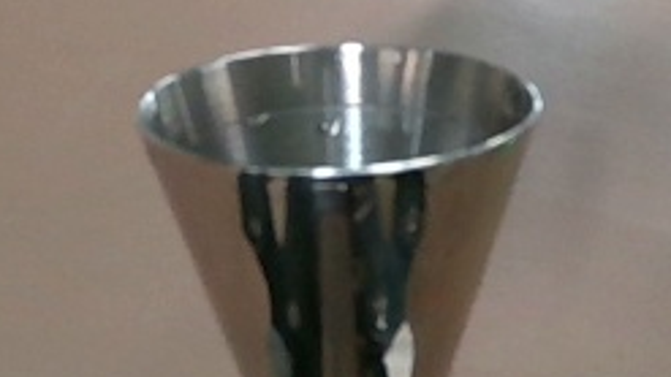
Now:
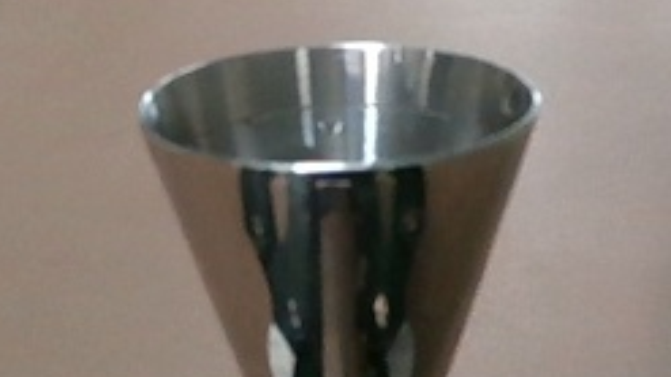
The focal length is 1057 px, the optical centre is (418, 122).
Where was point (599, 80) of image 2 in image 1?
out of view
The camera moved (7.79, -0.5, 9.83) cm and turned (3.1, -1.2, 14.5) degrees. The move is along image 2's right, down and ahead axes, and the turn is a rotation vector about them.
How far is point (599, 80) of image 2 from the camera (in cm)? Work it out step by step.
Match in image 1: out of view, so can't triangulate
Depth: about 61.9 cm
